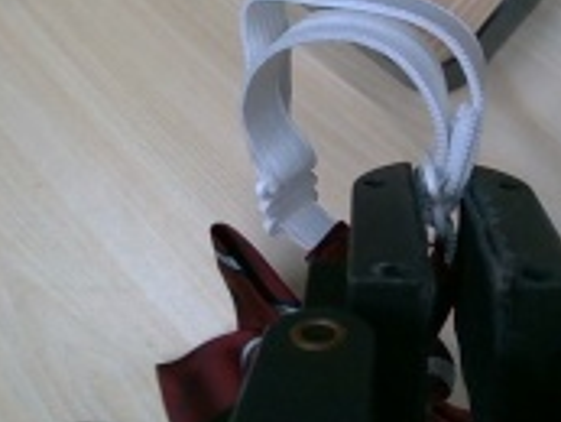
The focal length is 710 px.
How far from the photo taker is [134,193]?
28.5 cm

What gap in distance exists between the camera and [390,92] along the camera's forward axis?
25.6 centimetres

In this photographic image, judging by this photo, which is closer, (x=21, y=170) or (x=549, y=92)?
(x=549, y=92)

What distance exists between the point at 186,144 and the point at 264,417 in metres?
0.23

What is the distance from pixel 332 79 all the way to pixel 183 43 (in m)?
0.07

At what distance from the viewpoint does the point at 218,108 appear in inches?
10.96

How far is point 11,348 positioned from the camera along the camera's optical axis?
0.29 metres

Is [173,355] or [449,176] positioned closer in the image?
[449,176]

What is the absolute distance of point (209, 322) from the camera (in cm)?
26.7

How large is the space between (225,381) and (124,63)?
5.29 inches

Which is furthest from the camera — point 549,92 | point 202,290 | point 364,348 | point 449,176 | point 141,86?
point 141,86

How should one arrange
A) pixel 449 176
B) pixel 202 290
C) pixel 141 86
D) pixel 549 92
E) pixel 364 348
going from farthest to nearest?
pixel 141 86, pixel 202 290, pixel 549 92, pixel 449 176, pixel 364 348

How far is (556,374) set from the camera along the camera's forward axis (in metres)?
0.07

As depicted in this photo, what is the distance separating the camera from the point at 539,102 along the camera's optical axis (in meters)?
0.24

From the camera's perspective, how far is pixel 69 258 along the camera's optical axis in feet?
0.95

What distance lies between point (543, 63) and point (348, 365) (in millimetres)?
203

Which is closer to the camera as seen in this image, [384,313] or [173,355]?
[384,313]

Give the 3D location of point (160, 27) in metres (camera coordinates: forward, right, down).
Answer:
(0.293, -0.048, -0.075)

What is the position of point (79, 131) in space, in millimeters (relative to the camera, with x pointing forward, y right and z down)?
(298, -81, -33)

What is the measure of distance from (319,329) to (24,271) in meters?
0.24

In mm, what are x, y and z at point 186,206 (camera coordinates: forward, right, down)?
(277, -35, -2)

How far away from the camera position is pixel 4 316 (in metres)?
0.29
